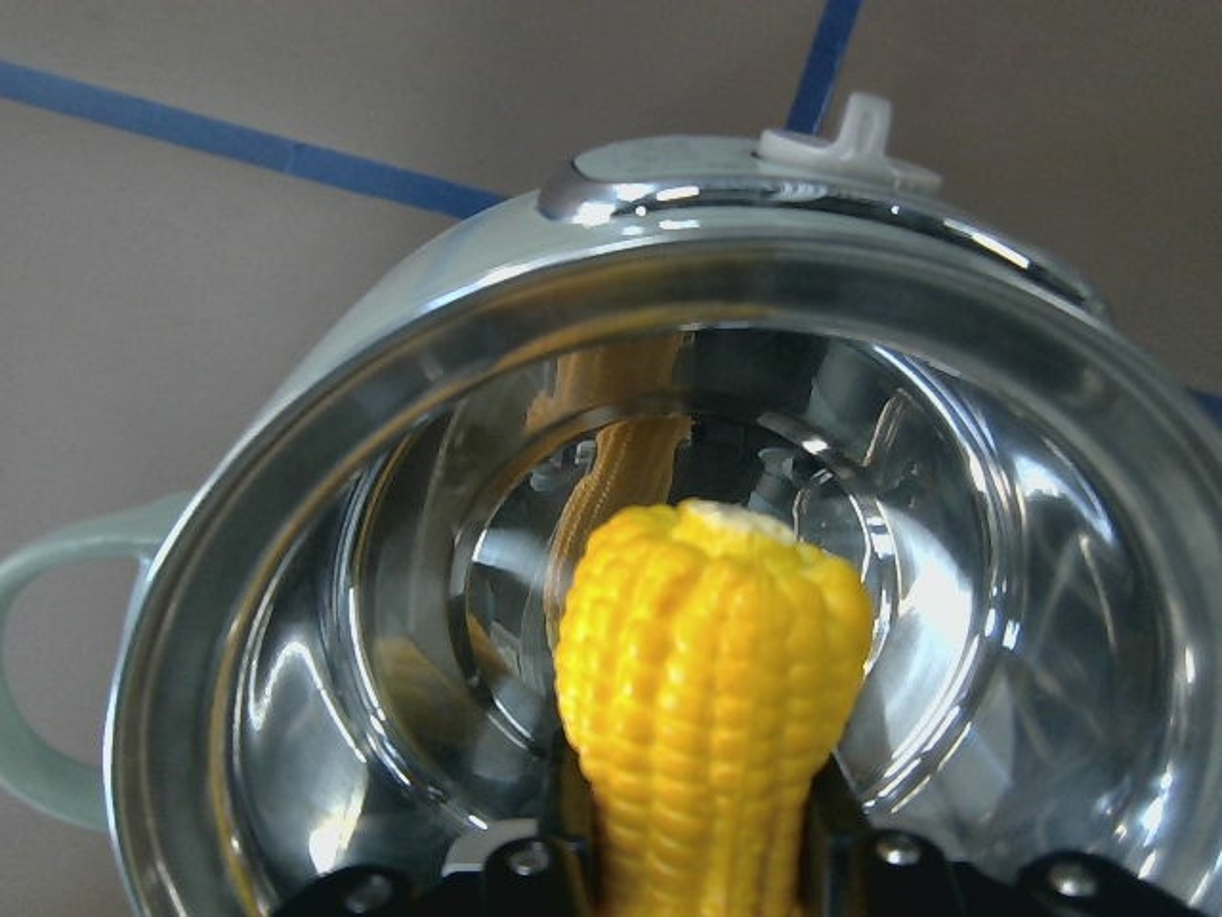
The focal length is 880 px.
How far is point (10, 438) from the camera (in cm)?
29.0
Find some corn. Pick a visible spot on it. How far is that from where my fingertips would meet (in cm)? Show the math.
Where the fingertips would meet: at (684, 778), depth ≈ 16.0 cm
Corn: at (715, 644), depth ≈ 12.3 cm
Forward = object depth − fingertip depth = 12.3 − 16.0 = -3.7 cm
Right of the fingertips ≈ 0.1 cm
Down from the fingertips ≈ -3.2 cm
Total distance = √(forward² + right² + down²) = √((-3.7)² + 0.1² + (-3.2)²) = 4.9 cm
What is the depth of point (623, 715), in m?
0.12
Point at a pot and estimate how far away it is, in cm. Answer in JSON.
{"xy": [371, 581], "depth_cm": 22.3}
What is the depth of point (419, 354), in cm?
14.8
